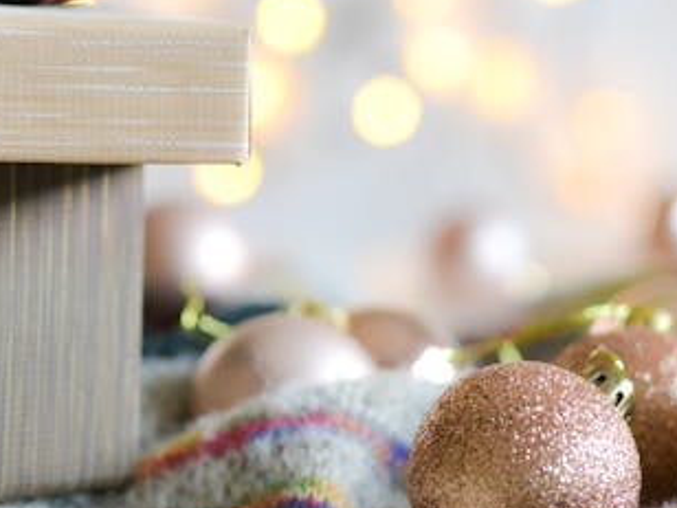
Length of the ornament metal cap located at x=609, y=377? A rough figure will do.
Answer: 2cm
